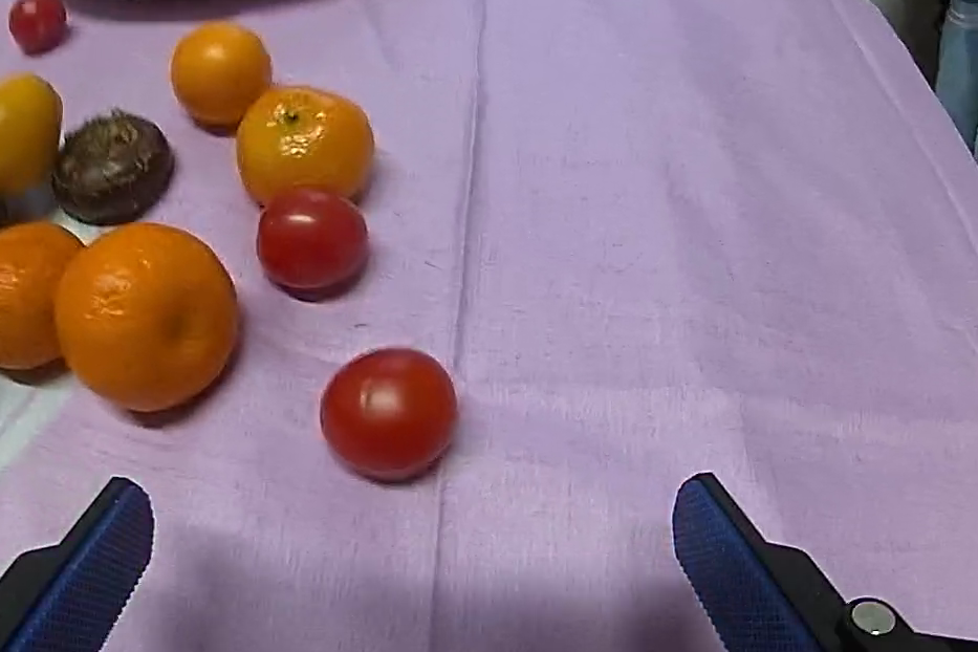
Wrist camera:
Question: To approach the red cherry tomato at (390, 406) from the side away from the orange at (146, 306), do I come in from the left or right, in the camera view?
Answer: right

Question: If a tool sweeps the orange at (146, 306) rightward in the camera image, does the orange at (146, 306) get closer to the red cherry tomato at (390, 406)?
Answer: yes

